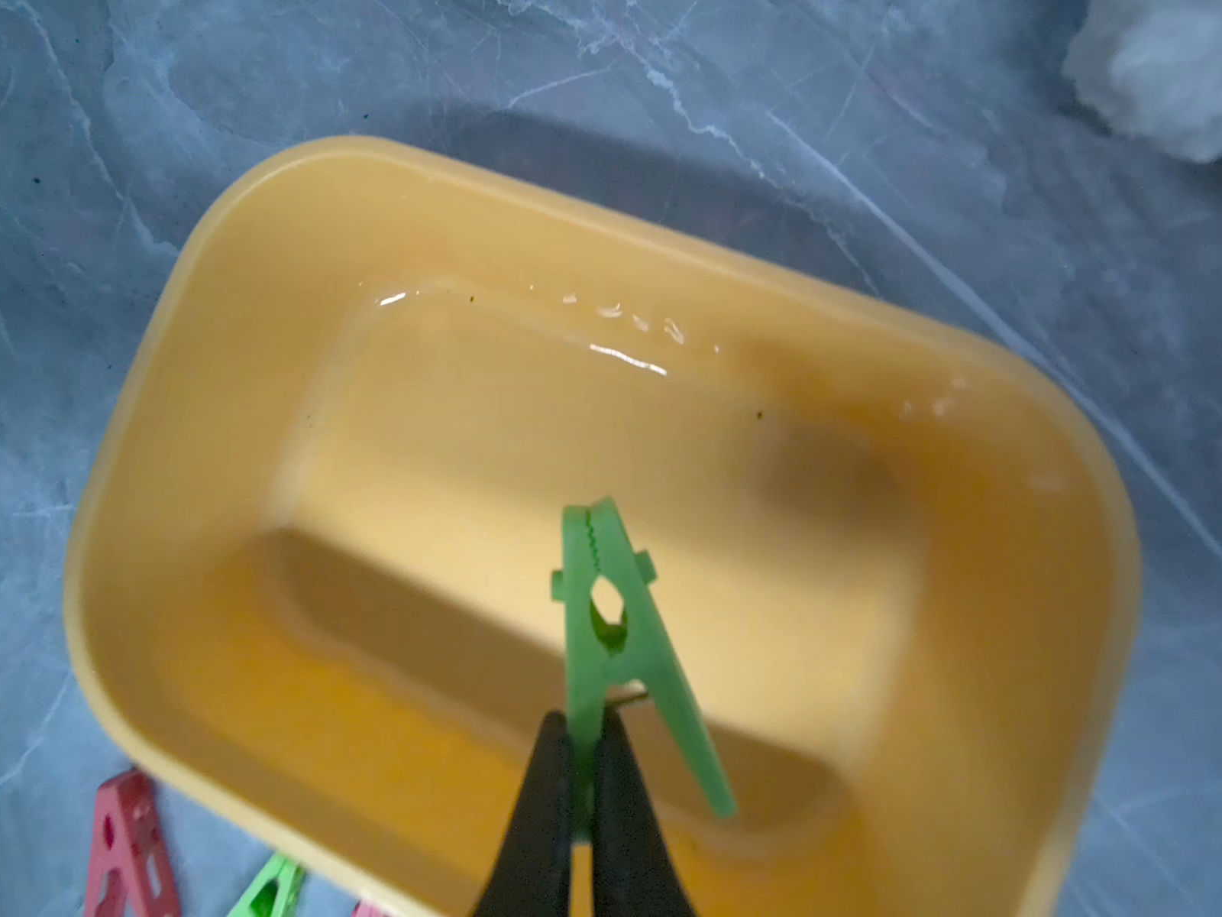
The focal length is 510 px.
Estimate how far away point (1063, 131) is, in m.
0.179
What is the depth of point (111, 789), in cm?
19.1
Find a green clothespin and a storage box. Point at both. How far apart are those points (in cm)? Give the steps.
Green clothespin: at (612, 636), depth ≈ 8.6 cm
Storage box: at (161, 332), depth ≈ 12.9 cm
Gap across the image ≈ 12.3 cm
Depth gap = 12.9 - 8.6 = 4.3 cm
Straight-line distance = √(gap across the image² + depth gap²) = √(12.3² + 4.3²) = 13.0 cm
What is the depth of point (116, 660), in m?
0.125
